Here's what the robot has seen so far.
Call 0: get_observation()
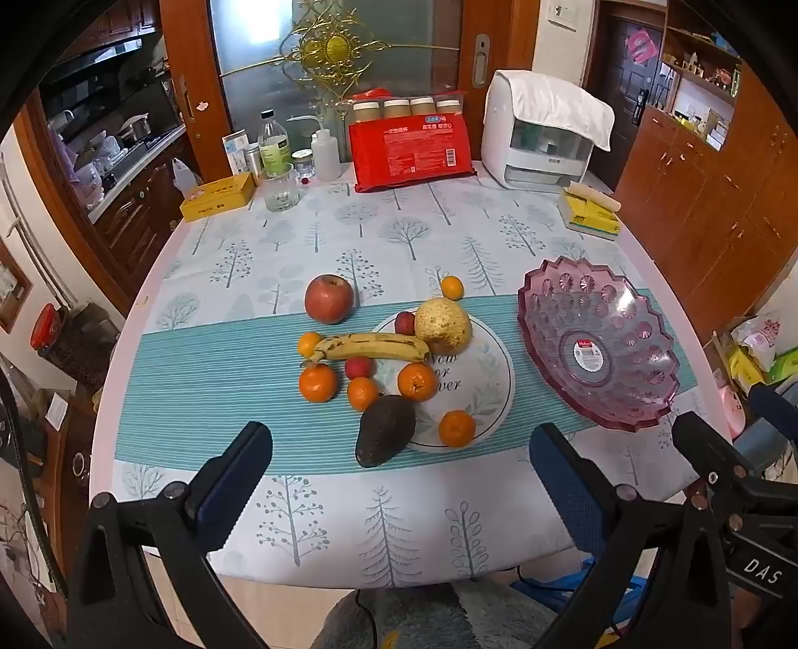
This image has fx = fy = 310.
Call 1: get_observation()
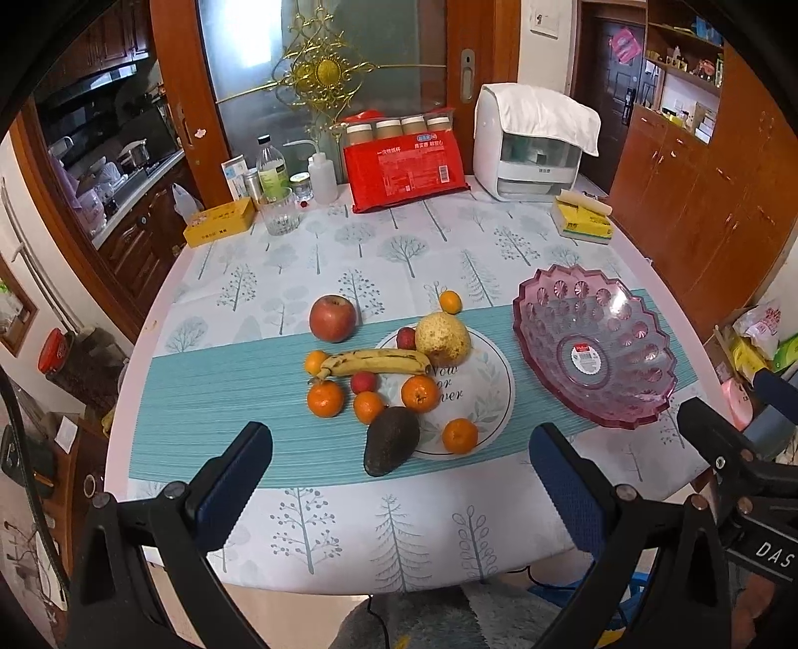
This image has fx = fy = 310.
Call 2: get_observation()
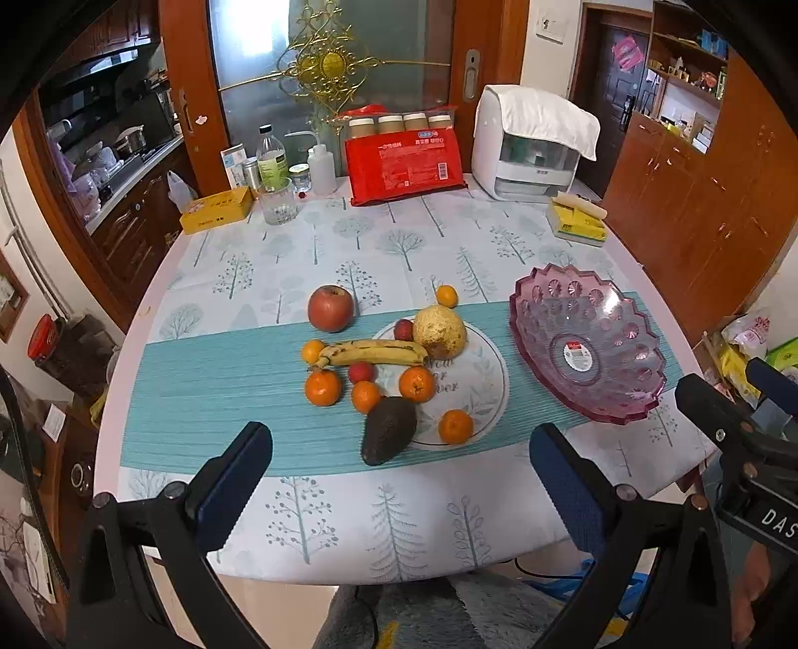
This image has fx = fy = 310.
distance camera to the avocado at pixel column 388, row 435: 0.303 meters.
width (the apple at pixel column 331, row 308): 0.067 meters.
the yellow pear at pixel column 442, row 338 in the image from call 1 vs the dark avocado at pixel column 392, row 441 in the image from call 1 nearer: The dark avocado.
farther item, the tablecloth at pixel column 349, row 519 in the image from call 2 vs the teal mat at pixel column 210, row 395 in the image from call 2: The teal mat.
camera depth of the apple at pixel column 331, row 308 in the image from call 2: 0.403 meters.
